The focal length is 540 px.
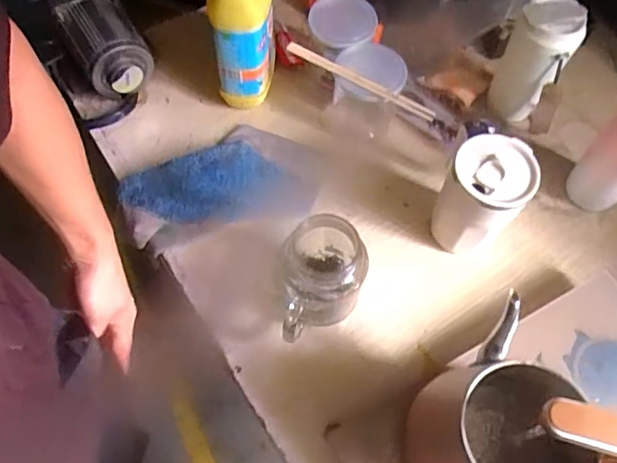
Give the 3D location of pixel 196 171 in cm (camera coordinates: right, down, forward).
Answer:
(-13.7, -7.4, 66.8)

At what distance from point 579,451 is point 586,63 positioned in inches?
23.44

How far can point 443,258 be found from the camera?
666 mm

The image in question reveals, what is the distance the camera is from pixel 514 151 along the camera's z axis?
563mm

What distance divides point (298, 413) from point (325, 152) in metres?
0.347

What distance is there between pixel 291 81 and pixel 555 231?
413 millimetres

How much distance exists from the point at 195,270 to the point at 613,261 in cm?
50.9

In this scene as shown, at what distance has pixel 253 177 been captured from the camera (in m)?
0.698

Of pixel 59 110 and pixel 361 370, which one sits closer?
pixel 59 110

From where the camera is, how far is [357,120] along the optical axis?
766 mm

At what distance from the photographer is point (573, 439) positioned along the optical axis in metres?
0.343

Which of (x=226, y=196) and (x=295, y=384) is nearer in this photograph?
(x=295, y=384)

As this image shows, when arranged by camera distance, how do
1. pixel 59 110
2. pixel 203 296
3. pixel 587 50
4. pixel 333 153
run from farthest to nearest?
1. pixel 587 50
2. pixel 333 153
3. pixel 203 296
4. pixel 59 110

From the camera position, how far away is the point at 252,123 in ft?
2.487

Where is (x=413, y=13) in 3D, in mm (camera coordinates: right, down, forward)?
(171, -354, 883)

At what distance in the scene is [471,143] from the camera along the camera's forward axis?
1.881 ft

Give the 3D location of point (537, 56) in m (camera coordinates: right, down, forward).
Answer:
(0.277, -0.212, 0.658)

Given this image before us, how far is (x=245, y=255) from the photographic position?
0.664 m

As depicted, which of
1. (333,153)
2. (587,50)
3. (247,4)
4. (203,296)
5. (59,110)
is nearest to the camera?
(59,110)

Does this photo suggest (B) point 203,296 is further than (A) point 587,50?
No

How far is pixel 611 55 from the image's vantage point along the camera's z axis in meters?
0.850

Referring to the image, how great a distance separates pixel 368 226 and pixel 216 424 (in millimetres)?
763

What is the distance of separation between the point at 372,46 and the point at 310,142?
0.149 meters
